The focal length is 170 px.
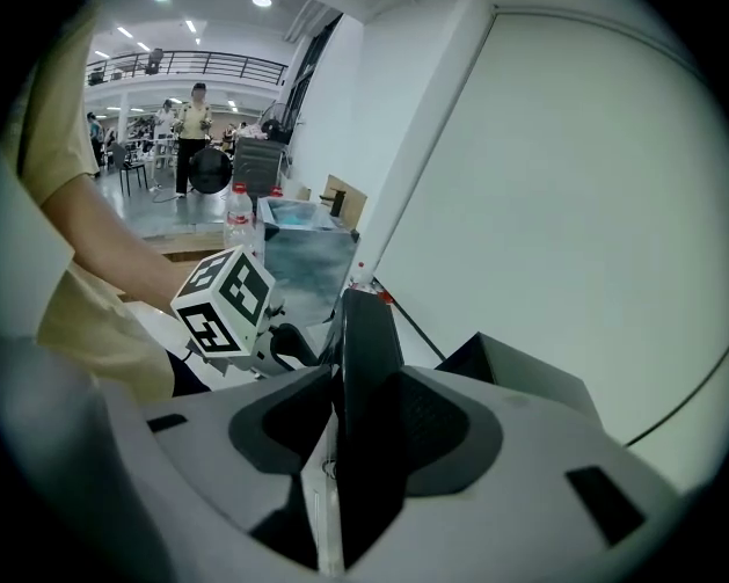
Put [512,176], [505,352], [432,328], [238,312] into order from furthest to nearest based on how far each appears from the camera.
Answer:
[432,328], [512,176], [505,352], [238,312]

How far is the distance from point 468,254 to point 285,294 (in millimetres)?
1012

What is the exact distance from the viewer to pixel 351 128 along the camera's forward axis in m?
0.95

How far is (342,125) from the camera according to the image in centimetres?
103.5

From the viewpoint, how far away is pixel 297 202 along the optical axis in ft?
3.54

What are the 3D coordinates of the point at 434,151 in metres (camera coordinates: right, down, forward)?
(0.386, -0.772, 0.767)

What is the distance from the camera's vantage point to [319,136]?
133.4 cm

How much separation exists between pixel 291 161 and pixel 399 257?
89.36 inches

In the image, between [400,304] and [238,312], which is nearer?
[238,312]

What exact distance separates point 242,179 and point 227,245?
0.91 metres

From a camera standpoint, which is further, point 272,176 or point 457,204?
point 272,176

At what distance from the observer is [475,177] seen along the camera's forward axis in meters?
0.64

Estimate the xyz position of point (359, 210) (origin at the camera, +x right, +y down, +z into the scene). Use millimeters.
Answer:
(-28, -483, 983)

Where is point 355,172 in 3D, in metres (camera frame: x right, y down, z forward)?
(-0.061, -0.763, 0.985)

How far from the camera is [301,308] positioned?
3.822 feet

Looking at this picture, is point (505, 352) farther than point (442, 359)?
No

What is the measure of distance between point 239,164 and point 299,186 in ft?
2.25

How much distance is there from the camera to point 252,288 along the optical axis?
0.15 m

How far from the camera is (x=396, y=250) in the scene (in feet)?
3.58

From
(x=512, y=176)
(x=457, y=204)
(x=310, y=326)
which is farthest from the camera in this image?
(x=310, y=326)

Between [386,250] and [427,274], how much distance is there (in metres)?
0.34

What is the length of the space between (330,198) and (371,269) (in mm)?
546

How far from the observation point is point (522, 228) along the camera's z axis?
53.8 cm
